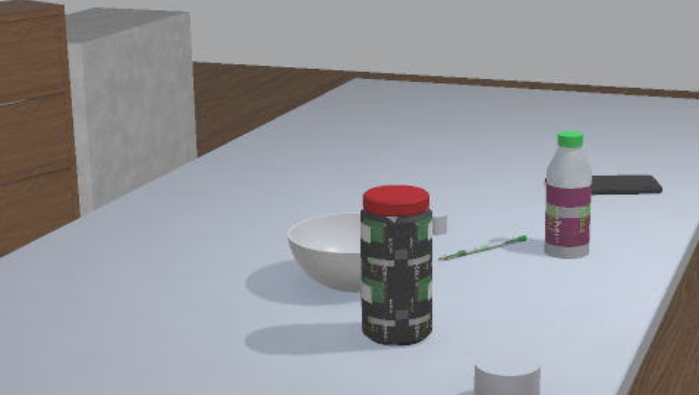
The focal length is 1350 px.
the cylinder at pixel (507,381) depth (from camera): 1.19 meters
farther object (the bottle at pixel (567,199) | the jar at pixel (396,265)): the bottle
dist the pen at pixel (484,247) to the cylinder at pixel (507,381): 0.46 meters
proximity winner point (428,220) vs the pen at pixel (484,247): point (428,220)
